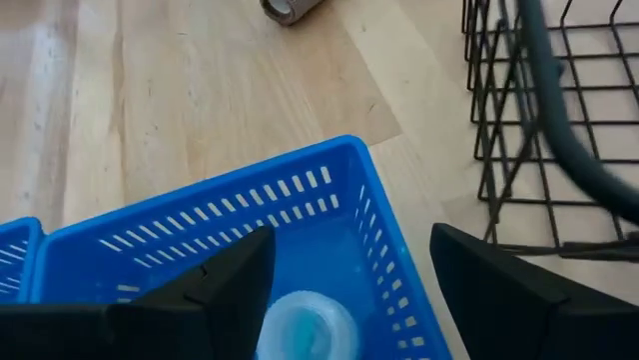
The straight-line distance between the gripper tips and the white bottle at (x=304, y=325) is 3.4 centimeters.
